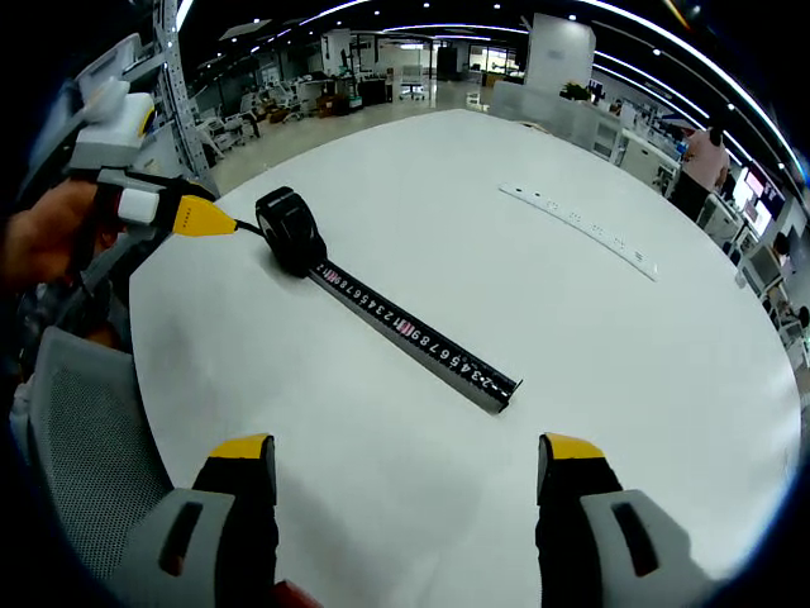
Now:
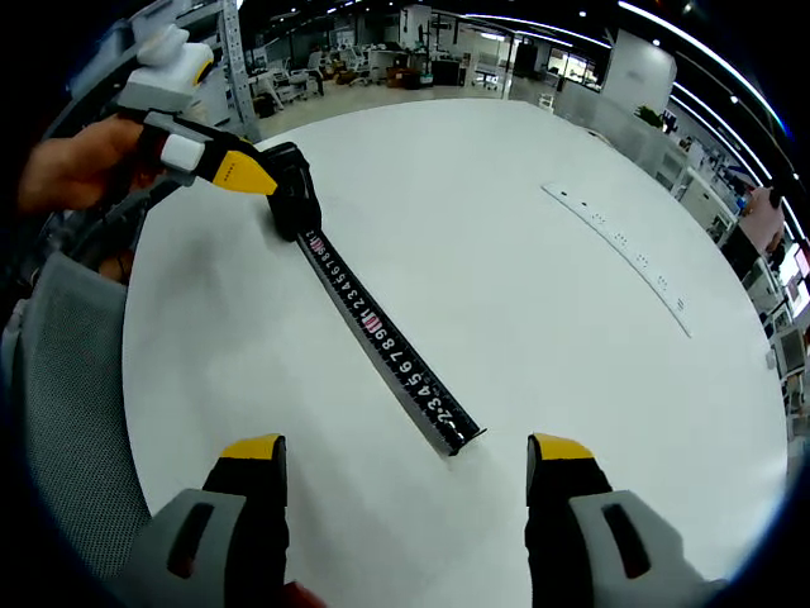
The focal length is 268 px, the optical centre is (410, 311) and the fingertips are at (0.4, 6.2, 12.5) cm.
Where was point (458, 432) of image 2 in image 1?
[501, 391]
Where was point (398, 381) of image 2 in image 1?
[444, 367]
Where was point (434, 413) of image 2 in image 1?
[479, 382]
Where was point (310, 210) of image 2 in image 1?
[316, 246]
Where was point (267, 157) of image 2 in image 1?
[266, 205]
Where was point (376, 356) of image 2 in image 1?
[420, 354]
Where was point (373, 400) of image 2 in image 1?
[426, 389]
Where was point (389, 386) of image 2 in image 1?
[436, 375]
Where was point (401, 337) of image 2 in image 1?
[434, 332]
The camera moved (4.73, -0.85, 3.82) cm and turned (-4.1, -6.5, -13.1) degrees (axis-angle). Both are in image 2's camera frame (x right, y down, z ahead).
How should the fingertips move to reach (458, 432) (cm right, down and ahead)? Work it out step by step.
Same point in image 1: (501, 391)
Lens distortion: small
Corrected for the turn = (501, 391) rotated by (4.1, 6.5, 13.1) degrees = (515, 396)
Shift in x = 515 − 458 = 57 px
Pixels from centre = 515 − 410 = 105 px
Depth = (focal length × move right − pixels from centre × move ahead) / shift = (268 × 4.73 − 105 × 3.82) / 57 = (1267.64 − 401.1) / 57 = 866.54 / 57 = 15.2 cm
Right of the camera ≈ 3.0 cm
Down from the camera ≈ 7.5 cm
From the fingertips = (right, down, depth) − fingertips = (3.0, 7.5, 15.2) − (0.4, 6.2, 12.5) = (2.6, 1.3, 2.7) cm
Between the fingers? no
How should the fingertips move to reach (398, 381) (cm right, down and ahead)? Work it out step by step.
Same point in image 1: (444, 367)
Lens distortion: small
Corrected for the turn = (444, 367) rotated by (4.1, 6.5, 13.1) degrees = (463, 358)
Shift in x = 463 − 398 = 65 px
Pixels from centre = 463 − 410 = 53 px
Depth = (focal length × move right − pixels from centre × move ahead) / shift = (268 × 4.73 − 53 × 3.82) / 65 = (1267.64 − 202.46) / 65 = 1065.18 / 65 = 16.4 cm
Right of the camera ≈ -0.8 cm
Down from the camera ≈ 4.5 cm
From the fingertips = (right, down, depth) − fingertips = (-0.8, 4.5, 16.4) − (0.4, 6.2, 12.5) = (-1.2, -1.7, 3.9) cm
Between the fingers? no
